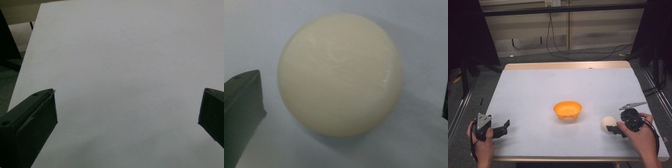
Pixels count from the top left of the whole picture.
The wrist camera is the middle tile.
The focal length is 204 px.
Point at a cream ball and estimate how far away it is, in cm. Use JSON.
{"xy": [339, 74], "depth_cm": 10.2}
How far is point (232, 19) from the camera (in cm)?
16.8
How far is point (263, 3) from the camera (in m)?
0.17
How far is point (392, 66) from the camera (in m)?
0.10
